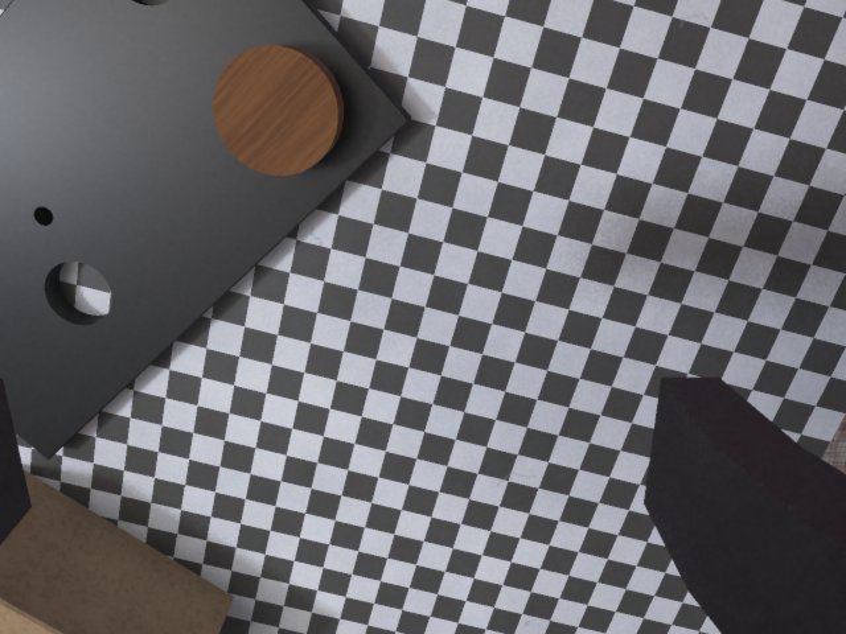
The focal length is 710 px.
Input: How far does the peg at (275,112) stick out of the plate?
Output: 1.0 centimetres
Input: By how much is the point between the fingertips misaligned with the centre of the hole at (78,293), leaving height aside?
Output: 9.0 centimetres
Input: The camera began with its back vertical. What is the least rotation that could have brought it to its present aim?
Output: 69°
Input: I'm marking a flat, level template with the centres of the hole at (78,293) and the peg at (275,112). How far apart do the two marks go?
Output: 7.9 centimetres
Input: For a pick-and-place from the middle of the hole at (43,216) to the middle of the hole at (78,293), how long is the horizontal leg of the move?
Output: 2.3 centimetres
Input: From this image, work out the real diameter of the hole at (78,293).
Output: 1.9 centimetres
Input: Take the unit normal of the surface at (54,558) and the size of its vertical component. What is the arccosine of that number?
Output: 90°
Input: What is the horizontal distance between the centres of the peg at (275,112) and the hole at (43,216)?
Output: 7.3 centimetres
